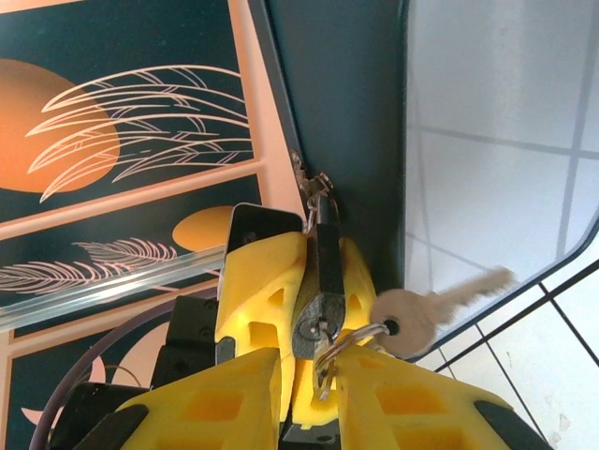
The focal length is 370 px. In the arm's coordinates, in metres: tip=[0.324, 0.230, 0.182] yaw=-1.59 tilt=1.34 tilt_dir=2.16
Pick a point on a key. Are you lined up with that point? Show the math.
Key: at (413, 316)
Spot straight below the gripper: (417, 330)
Offset right in the image ≈ -0.003 m
Offset up in the image ≈ 0.003 m
Image right, in the arm's axes = (cos(yaw), sin(yaw)) = (cos(-1.59), sin(-1.59)) = (-0.019, -1.000)
Image up, in the arm's axes = (-sin(yaw), cos(yaw)) = (1.000, -0.019)
Move = offset right × image right + offset up × image up = -0.003 × (-0.019, -1.000) + 0.003 × (1.000, -0.019) = (0.003, 0.003) m
Goal = tip + move = (0.324, 0.230) + (0.003, 0.003) = (0.327, 0.233) m
Distance to move = √(0.003² + 0.003²) = 0.004 m
Lined up (within 0.02 m)? 0.004 < 0.02, so yes
